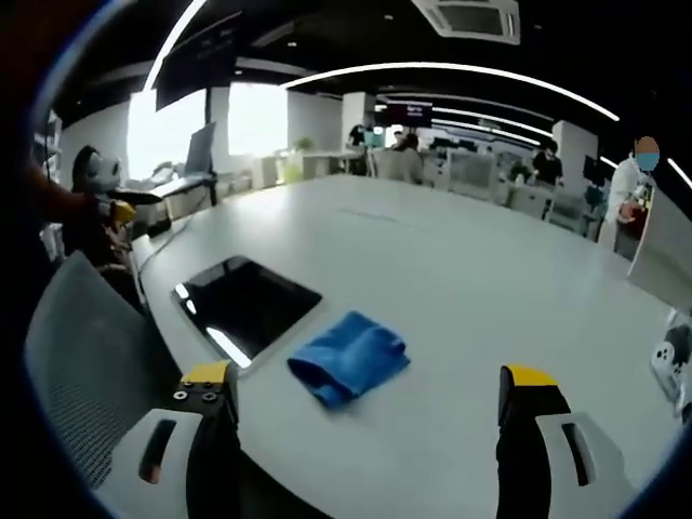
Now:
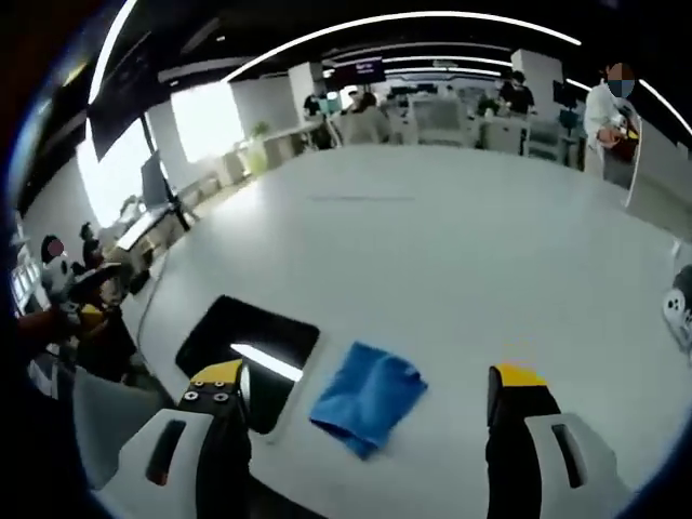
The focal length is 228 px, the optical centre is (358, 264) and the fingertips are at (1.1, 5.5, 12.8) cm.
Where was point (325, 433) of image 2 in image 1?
[300, 381]
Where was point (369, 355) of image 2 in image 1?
[362, 323]
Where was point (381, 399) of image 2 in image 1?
[362, 359]
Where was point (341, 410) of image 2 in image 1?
[324, 356]
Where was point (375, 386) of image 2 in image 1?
[360, 347]
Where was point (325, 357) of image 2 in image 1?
[321, 317]
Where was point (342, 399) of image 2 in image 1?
[327, 349]
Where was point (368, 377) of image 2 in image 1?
[355, 339]
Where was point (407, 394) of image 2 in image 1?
[388, 363]
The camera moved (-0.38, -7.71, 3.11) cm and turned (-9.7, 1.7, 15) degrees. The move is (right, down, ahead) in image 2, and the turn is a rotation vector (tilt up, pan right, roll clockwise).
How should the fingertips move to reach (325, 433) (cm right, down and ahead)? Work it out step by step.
In image 1: (300, 381)
Lens distortion: too large to triangulate
Depth ≈ 18.2 cm
Right of the camera ≈ -3.3 cm
Down from the camera ≈ 16.9 cm
Offset = (right, down, depth) − fingertips = (-3.3, 16.9, 18.2) − (1.1, 5.5, 12.8) = (-4.4, 11.4, 5.4) cm
Between the fingers? no
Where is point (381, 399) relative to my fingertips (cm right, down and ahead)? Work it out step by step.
In image 1: (362, 359)
Lens distortion: too large to triangulate
Depth ≈ 18.8 cm
Right of the camera ≈ 2.1 cm
Down from the camera ≈ 12.7 cm
Offset = (right, down, depth) − fingertips = (2.1, 12.7, 18.8) − (1.1, 5.5, 12.8) = (1.0, 7.2, 6.0) cm
Between the fingers? no
